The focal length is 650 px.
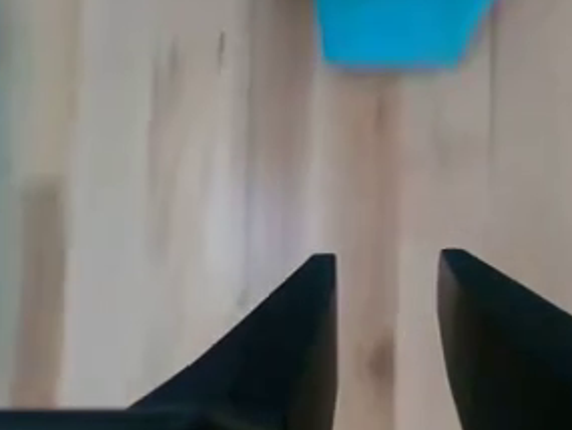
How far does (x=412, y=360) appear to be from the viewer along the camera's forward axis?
0.313 meters

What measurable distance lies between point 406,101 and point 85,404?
0.225 m

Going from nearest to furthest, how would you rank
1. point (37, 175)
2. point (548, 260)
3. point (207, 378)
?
1. point (207, 378)
2. point (548, 260)
3. point (37, 175)

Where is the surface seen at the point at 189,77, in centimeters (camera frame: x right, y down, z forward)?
(-5.0, -7.3, 34.1)

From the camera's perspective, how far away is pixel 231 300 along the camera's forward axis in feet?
1.090

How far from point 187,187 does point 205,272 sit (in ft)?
0.145

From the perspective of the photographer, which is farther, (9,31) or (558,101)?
(9,31)

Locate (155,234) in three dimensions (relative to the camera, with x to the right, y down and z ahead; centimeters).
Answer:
(-6.7, 0.9, 34.2)

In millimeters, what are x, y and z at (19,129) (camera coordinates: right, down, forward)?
(-146, -47, 360)

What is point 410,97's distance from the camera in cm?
31.7

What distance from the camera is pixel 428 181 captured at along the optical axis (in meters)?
0.313

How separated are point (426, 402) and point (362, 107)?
145mm

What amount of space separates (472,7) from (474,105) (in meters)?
0.047

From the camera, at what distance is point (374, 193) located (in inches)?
12.55

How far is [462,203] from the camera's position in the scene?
0.310m

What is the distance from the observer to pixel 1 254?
0.360m

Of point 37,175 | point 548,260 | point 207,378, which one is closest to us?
point 207,378

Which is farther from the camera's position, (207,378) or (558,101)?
(558,101)

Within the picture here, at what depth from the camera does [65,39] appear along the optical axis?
0.357m

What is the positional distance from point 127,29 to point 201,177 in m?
0.092

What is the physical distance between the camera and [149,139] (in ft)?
1.130

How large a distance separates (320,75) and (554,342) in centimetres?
26.9
